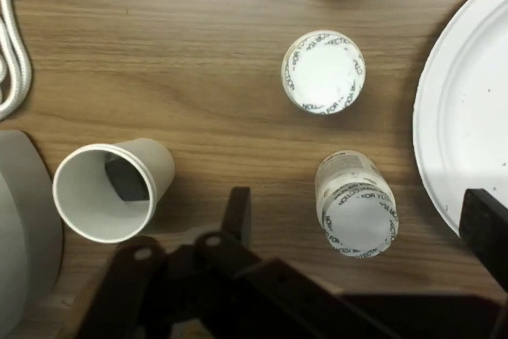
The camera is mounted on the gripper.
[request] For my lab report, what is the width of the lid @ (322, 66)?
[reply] 41 mm
